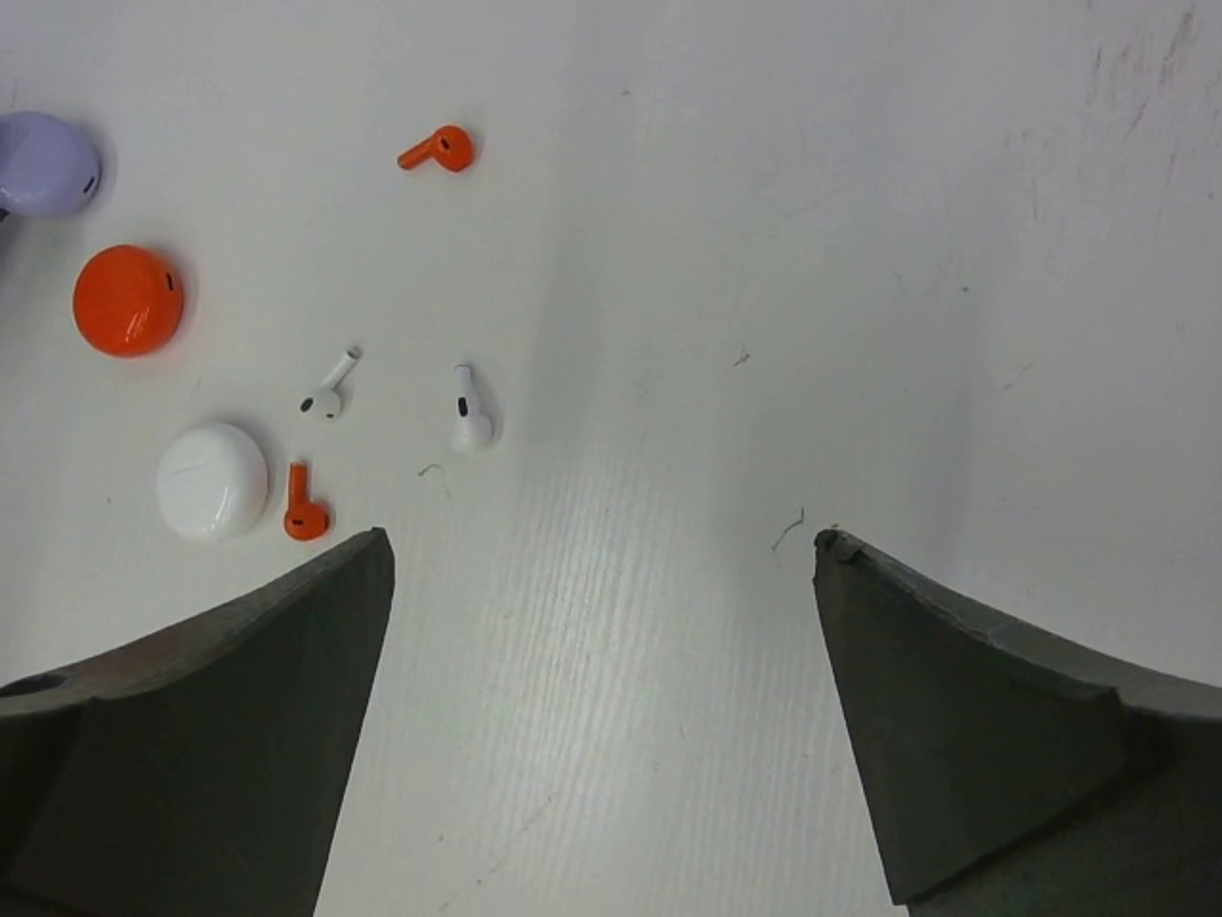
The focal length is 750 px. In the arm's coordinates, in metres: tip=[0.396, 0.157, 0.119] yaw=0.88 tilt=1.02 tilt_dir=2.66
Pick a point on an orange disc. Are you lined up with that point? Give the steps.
Orange disc: pixel (128, 291)
Spot straight below the gripper: (705, 540)
Offset right in the image ≈ -0.241 m
Offset up in the image ≈ 0.105 m
Image right, in the arm's axes = (cos(yaw), sin(yaw)) = (cos(0.88), sin(0.88)) = (0.637, 0.771)
Image up, in the arm's axes = (-sin(yaw), cos(yaw)) = (-0.771, 0.637)
Move = offset right × image right + offset up × image up = -0.241 × (0.637, 0.771) + 0.105 × (-0.771, 0.637) = (-0.234, -0.119) m
Goal = tip + move = (0.396, 0.157) + (-0.234, -0.119) = (0.162, 0.038) m
Length of the move = √((-0.234)² + (-0.119)²) = 0.263 m
Lined up (within 0.02 m)? 0.263 ≥ 0.02, so no
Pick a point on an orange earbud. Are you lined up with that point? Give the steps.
Orange earbud: pixel (451, 148)
Spot straight below the gripper: (705, 540)
Offset right in the image ≈ -0.091 m
Offset up in the image ≈ 0.146 m
Image right, in the arm's axes = (cos(yaw), sin(yaw)) = (cos(0.88), sin(0.88)) = (0.637, 0.771)
Image up, in the arm's axes = (-sin(yaw), cos(yaw)) = (-0.771, 0.637)
Move = offset right × image right + offset up × image up = -0.091 × (0.637, 0.771) + 0.146 × (-0.771, 0.637) = (-0.171, 0.023) m
Goal = tip + move = (0.396, 0.157) + (-0.171, 0.023) = (0.225, 0.180) m
Length of the move = √((-0.171)² + 0.023²) = 0.173 m
Lined up (within 0.02 m)? 0.173 ≥ 0.02, so no
